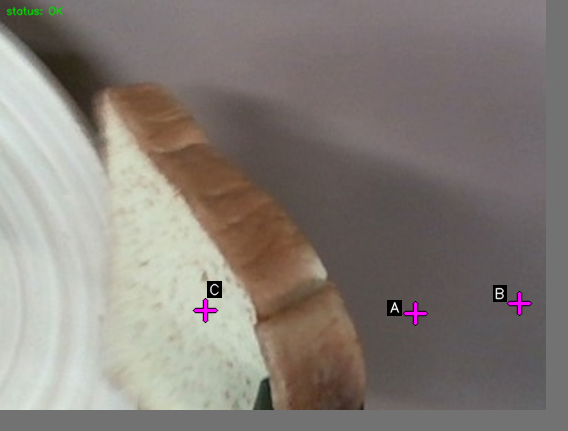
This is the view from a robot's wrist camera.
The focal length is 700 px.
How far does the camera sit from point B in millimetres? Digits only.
311
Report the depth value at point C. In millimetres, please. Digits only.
171
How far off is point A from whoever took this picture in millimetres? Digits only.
315
